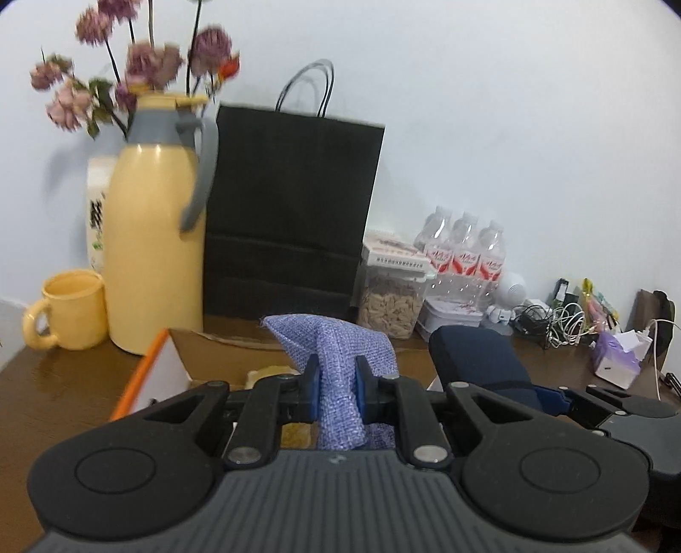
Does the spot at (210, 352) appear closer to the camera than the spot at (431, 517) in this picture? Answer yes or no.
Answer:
no
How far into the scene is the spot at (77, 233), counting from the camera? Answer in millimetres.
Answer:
507
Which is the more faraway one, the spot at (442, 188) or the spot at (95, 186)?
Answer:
spot at (442, 188)
